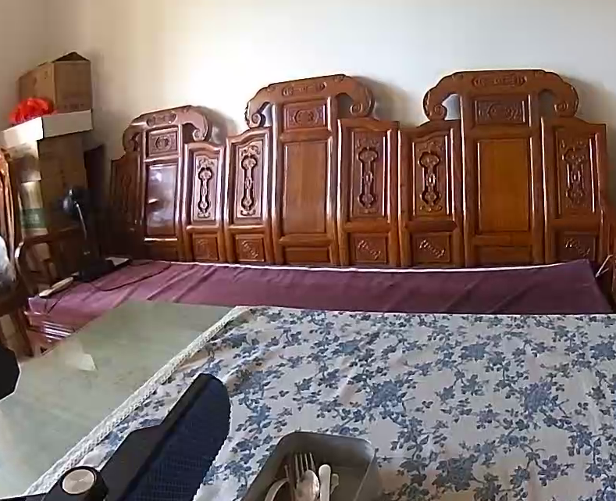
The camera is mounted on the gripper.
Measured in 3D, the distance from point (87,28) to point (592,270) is two hundred fifty-four centimetres.
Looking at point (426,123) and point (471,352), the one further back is point (426,123).
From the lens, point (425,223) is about one hundred fifty-seven centimetres away.
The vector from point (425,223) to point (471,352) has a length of eighty-four centimetres.
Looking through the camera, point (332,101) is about one hundred sixty-eight centimetres away.
